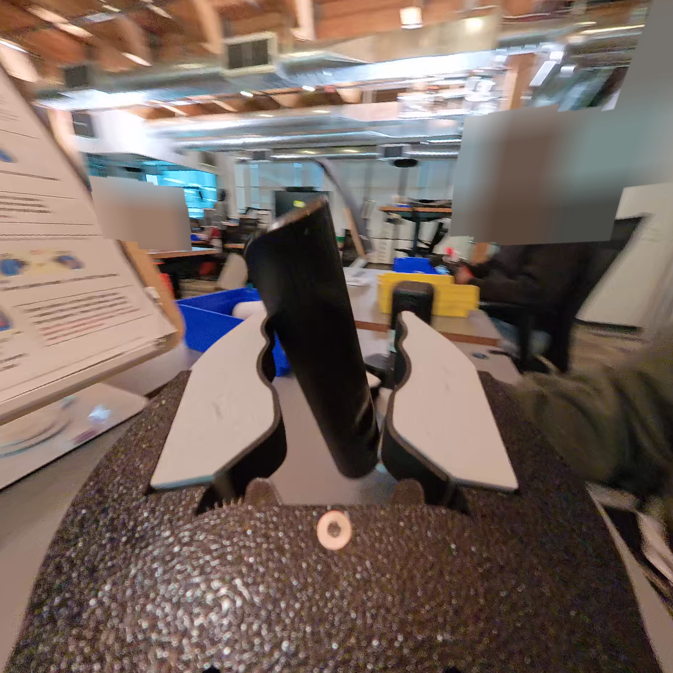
In terms of distance to the camera, between the spot at pixel (250, 65) and the spot at pixel (53, 239) the larger belongs to the spot at pixel (250, 65).
When the spot at pixel (114, 465) and the spot at pixel (659, 225) are compared by camera distance, the farther is the spot at pixel (659, 225).
Between the spot at pixel (209, 48) and the spot at pixel (477, 27), the one closer to the camera is the spot at pixel (477, 27).
From where the picture was taken, the spot at pixel (362, 455) is about 0.16m away.
